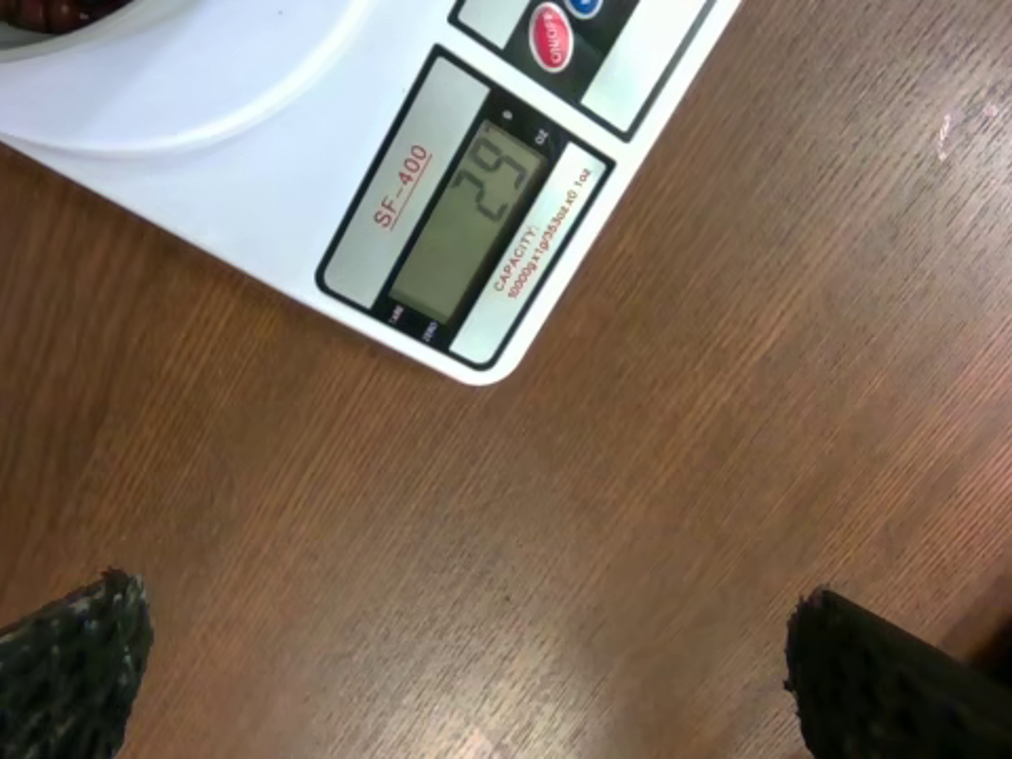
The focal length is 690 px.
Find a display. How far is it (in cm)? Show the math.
Pixel: (502, 167)
Endpoints: (420, 311), (518, 139)
Span in the image = √((518 − 420)² + (311 − 139)²) = 198 px
Physical span ≈ 5.2 cm
Depth = focal length × physical span ÷ span in the image = 690 × 5.2 ÷ 198 = 18.1 cm
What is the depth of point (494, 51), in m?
0.169
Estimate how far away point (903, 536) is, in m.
0.239
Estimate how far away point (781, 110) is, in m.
0.196
